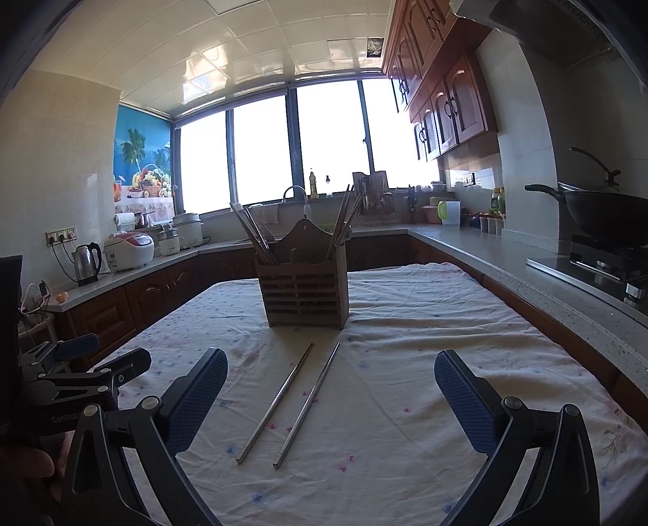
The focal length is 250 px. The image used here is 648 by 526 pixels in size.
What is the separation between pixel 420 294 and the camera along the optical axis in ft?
1.708

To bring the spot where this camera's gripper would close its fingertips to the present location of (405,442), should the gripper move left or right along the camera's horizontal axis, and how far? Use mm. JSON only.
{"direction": "right", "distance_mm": 65}

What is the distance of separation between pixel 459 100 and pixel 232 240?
1.940m

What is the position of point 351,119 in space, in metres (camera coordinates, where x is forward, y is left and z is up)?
(1.951, -0.206, 1.455)

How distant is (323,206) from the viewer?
6.490 ft

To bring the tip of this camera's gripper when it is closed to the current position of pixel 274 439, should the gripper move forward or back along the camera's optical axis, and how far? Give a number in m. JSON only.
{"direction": "forward", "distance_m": 0.067}

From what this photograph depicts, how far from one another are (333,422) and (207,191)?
8.466 feet

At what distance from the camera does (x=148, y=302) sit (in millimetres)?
1098

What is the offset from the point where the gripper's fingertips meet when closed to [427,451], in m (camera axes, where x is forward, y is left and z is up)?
(0.032, -0.081, -0.110)

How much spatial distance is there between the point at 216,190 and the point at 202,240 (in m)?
0.603

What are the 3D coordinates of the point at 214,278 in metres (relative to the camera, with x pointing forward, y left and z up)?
(1.650, 0.821, -0.008)

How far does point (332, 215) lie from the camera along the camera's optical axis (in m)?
1.983

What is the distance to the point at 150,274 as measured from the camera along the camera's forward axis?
112.8 centimetres

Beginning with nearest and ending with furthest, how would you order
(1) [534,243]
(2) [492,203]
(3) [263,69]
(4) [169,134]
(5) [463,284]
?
1. (5) [463,284]
2. (1) [534,243]
3. (2) [492,203]
4. (3) [263,69]
5. (4) [169,134]

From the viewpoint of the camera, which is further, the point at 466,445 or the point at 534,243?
the point at 534,243

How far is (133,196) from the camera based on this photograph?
1.587m

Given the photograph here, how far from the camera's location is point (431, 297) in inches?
19.39

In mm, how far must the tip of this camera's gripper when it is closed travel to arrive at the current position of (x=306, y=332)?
292

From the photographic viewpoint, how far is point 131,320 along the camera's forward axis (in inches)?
37.63

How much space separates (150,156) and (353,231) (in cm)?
207.1

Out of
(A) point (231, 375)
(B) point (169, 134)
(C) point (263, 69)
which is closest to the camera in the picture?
(A) point (231, 375)

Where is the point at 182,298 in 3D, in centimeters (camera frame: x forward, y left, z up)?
(140.9, 94.7, -13.5)

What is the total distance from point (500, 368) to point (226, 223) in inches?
90.13

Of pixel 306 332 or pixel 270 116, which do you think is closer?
pixel 306 332

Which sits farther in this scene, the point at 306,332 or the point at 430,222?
the point at 430,222

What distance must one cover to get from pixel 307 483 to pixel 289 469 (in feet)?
0.071

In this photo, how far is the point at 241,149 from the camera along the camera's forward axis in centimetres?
211.4
